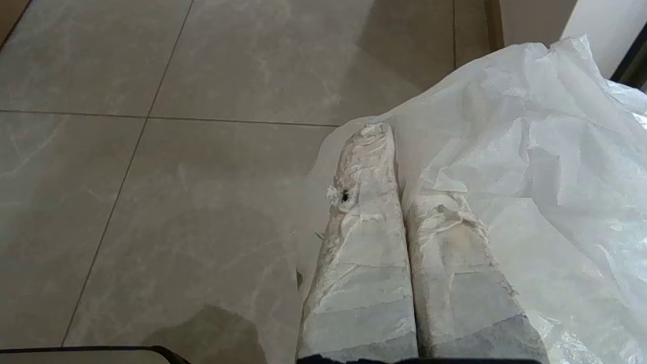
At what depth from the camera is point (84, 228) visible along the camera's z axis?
842 mm

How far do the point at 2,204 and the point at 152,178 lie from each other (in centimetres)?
27.7

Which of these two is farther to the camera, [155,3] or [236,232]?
[155,3]

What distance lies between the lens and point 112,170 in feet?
2.94

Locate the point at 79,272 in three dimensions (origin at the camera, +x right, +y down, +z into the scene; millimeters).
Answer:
(-406, 151, 803)

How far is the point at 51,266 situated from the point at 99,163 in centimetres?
20.2

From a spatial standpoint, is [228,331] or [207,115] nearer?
[228,331]

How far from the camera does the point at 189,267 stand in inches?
30.96

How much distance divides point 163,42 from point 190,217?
0.45m

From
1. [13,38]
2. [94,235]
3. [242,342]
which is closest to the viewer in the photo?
[242,342]

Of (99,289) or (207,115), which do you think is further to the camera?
(207,115)

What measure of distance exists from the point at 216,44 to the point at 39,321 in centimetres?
62.1

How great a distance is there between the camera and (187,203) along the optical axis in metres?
0.84

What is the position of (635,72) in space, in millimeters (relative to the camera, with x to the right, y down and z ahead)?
(416, -147, 583)

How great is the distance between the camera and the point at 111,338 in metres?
0.74

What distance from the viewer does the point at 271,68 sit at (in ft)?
3.20

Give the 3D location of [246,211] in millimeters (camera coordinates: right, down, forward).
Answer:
(-135, 52, 824)

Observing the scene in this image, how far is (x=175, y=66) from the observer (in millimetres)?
1005

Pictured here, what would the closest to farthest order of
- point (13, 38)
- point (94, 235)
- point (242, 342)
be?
point (242, 342), point (94, 235), point (13, 38)

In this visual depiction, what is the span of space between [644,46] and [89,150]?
944mm

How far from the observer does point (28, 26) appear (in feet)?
3.65

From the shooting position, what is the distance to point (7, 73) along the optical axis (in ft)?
3.43

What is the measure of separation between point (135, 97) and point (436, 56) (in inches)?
24.82
